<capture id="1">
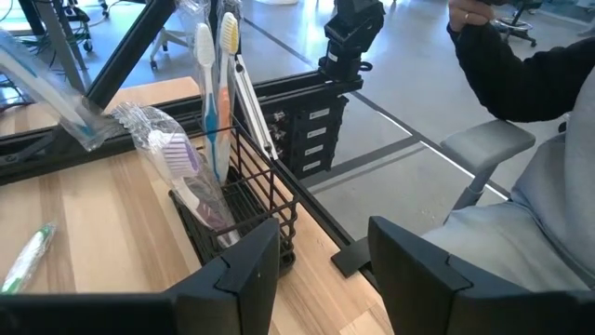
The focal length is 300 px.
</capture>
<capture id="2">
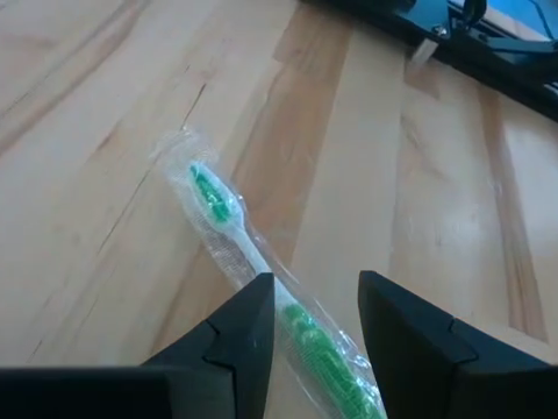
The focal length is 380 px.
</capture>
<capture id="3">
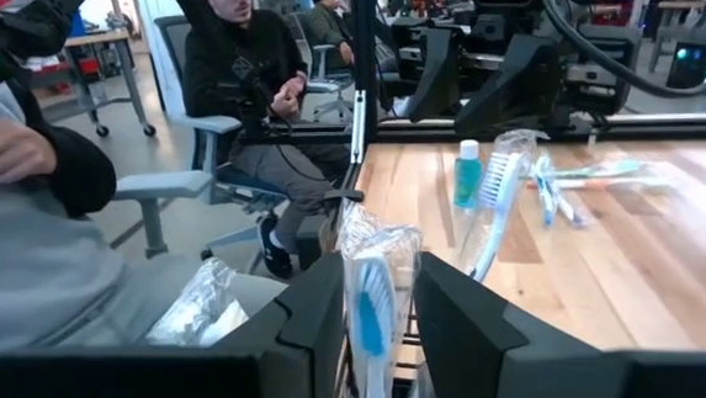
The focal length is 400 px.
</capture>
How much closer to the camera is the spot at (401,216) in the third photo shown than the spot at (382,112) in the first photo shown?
173 cm
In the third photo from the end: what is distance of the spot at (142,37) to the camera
34 cm
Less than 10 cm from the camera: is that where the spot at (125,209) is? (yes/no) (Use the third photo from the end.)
No
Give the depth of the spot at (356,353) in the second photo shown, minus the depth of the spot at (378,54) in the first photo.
-306 cm
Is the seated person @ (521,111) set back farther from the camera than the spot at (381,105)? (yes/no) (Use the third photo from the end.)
No
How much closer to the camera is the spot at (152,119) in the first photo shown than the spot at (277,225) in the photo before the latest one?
4 cm
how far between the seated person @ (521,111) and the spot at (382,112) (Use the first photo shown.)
173 cm
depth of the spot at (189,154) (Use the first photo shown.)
14 cm
